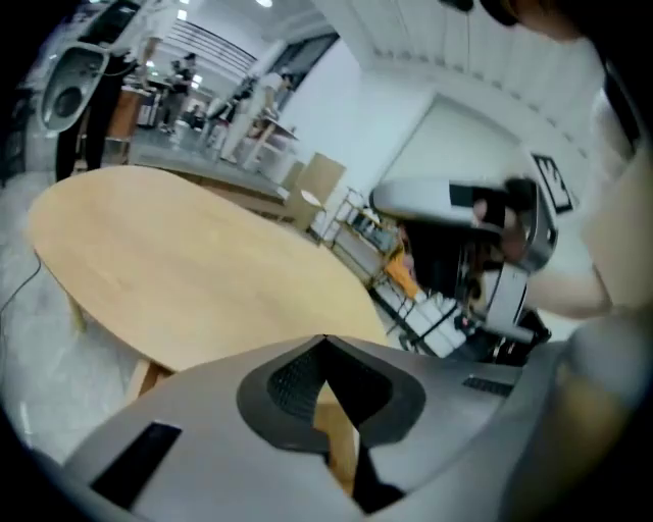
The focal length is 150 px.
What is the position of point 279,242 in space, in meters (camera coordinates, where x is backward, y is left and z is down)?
(-0.469, 0.144, -0.061)

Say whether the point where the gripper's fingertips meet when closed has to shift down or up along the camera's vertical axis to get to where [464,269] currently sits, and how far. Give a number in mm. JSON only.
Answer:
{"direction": "up", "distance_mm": 46}

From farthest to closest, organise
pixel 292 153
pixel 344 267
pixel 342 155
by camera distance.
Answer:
pixel 292 153 > pixel 342 155 > pixel 344 267

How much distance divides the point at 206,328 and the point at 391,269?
4.522ft

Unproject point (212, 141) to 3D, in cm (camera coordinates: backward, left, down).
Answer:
(-199.6, 202.9, -217.4)

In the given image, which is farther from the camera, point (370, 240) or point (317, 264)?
point (370, 240)

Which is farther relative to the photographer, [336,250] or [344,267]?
[336,250]

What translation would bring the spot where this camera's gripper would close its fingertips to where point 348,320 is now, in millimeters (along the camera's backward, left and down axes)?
(-259, -49, 94)

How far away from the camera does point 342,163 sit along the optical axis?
1781mm

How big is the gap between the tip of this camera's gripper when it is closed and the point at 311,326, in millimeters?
198

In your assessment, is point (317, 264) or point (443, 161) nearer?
point (317, 264)

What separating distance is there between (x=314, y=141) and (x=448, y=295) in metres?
2.623

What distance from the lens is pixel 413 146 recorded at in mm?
1483

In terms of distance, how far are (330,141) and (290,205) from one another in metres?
1.086

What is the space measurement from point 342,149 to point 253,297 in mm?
2172

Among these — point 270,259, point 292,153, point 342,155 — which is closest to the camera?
point 270,259

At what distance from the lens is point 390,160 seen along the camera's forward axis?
1594mm

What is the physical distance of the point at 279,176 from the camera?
7.201 ft

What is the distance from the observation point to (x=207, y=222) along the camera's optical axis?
0.327m

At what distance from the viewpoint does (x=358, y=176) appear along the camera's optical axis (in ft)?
5.546

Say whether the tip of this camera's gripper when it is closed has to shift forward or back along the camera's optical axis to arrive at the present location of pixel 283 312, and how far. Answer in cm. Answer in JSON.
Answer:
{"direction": "forward", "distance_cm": 16.7}

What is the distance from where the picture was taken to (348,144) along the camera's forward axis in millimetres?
1709

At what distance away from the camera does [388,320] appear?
1.487m

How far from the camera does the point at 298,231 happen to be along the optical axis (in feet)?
6.521

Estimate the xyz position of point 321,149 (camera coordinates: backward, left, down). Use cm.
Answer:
(-192.4, 5.1, -160.1)

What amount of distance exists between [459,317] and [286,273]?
5.727ft

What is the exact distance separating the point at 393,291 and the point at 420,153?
5.475 ft
